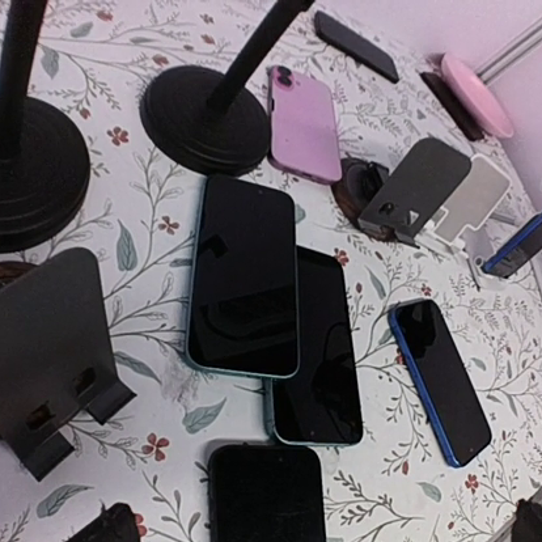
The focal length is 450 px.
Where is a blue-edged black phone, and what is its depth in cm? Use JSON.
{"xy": [426, 341], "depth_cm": 37.9}
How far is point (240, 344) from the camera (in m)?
0.261
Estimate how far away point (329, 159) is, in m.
0.386
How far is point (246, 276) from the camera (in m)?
0.283
